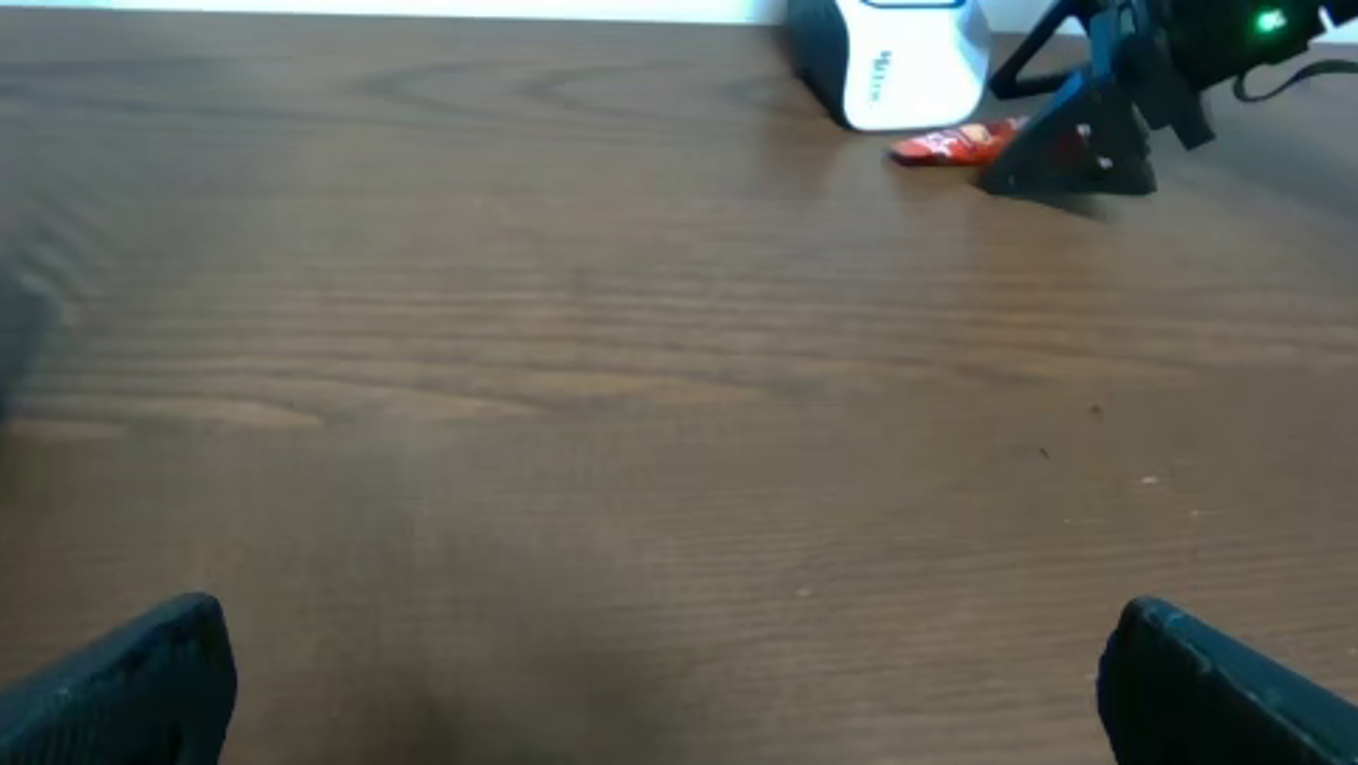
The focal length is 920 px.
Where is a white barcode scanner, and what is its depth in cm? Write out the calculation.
Location: (885, 12)
Edge pixels: (789, 19), (983, 19)
Span in the image = 983 - 789 = 194 px
Actual span ≈ 11.2 cm
Depth = focal length × actual span / span in the image = 920 × 11.2 / 194 = 53.1 cm
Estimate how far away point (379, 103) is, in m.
0.484
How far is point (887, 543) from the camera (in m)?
0.297
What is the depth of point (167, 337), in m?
0.335
